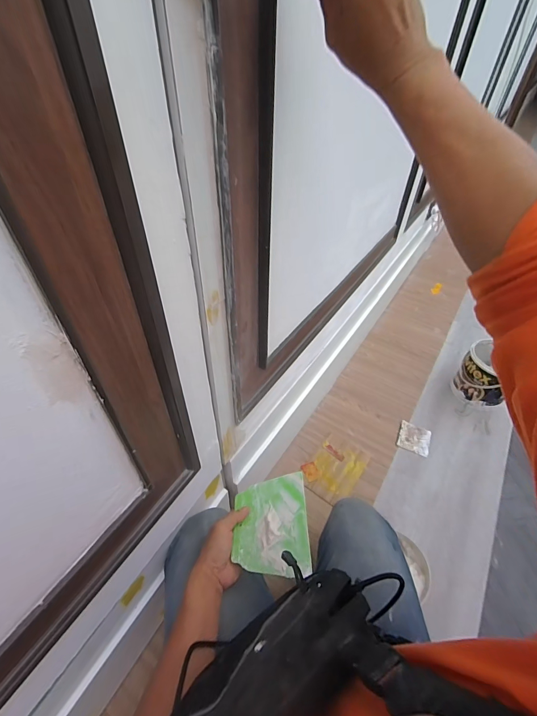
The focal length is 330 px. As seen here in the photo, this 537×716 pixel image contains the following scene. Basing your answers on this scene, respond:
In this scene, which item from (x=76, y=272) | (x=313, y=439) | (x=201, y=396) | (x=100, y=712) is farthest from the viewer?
(x=313, y=439)

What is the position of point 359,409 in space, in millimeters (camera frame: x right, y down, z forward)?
(328, 186, 1209)

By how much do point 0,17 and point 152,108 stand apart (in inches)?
4.13

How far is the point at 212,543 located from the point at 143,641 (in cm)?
42.5

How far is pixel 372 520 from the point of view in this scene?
708 mm

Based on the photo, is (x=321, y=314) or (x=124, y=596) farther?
(x=321, y=314)

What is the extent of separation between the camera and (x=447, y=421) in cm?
115.5

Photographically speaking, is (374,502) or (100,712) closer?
(100,712)

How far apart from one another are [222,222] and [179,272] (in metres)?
0.078

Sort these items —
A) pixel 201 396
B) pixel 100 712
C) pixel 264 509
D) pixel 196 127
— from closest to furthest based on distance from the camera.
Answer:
pixel 196 127 < pixel 201 396 < pixel 264 509 < pixel 100 712

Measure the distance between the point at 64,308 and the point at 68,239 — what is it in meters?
0.056

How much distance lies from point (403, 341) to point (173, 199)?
55.88 inches

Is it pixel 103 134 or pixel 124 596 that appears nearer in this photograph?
pixel 103 134

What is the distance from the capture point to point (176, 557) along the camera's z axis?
23.80 inches

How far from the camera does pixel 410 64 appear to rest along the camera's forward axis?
0.926 feet

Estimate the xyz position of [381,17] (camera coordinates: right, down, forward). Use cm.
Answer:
(8.9, -26.9, 26.3)

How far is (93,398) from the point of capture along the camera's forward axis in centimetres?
33.3

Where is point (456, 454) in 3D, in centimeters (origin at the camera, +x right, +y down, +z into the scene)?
(60.4, 31.1, 107.0)

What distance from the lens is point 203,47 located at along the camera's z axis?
278mm

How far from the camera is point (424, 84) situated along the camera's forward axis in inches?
11.10

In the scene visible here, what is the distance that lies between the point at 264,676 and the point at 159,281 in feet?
1.275

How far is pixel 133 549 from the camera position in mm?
517

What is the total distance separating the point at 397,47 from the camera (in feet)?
0.912
